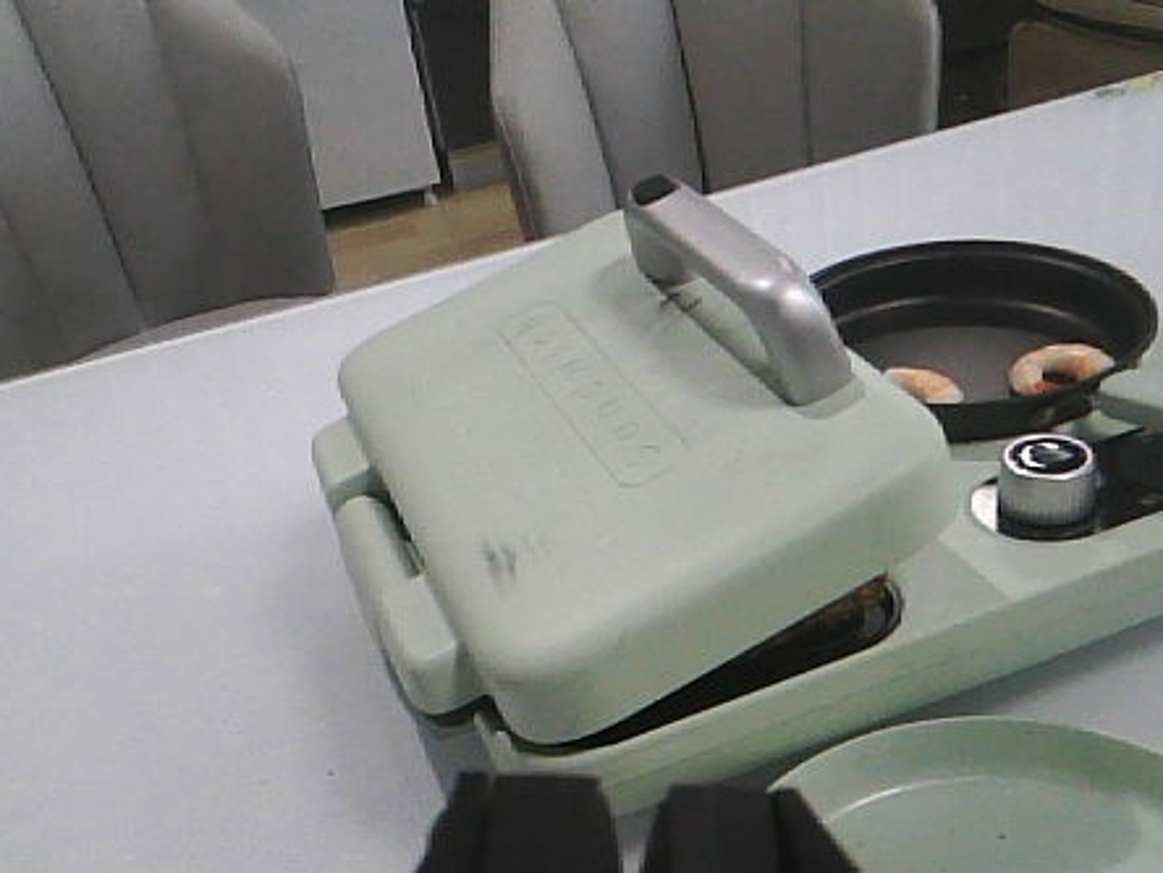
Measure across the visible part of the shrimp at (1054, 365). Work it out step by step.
True span: about 4.0 cm
Endpoints: (1008, 380), (1101, 351)
Span in the image = sqrt((1101 - 1008)^2 + (380 - 351)^2) = 97 px
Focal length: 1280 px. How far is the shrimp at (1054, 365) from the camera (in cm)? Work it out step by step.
Depth = focal length * true span / span in the image = 1280 * 4.0 / 97 = 52.8 cm
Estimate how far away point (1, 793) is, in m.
0.500
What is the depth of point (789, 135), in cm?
140.4
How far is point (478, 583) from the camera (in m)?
0.407
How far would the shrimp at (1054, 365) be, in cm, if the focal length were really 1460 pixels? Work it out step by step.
Depth = focal length * true span / span in the image = 1460 * 4.0 / 97 = 60.2 cm
